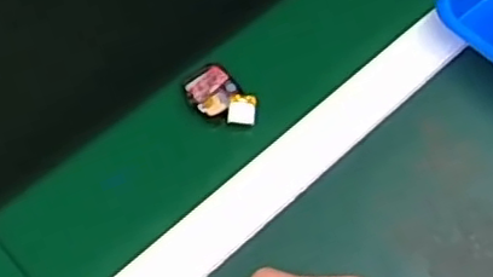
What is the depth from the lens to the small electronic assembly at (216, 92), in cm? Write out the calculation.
Edges: (194, 75), (252, 127)
Physical size parallel to the image plane ≈ 5.8 cm
Size in the image = √((252 − 194)² + (127 − 75)²) = 78 px
Focal length ≈ 770 px
Depth = focal length × physical size ÷ size in the image = 770 × 5.8 ÷ 78 = 57.3 cm
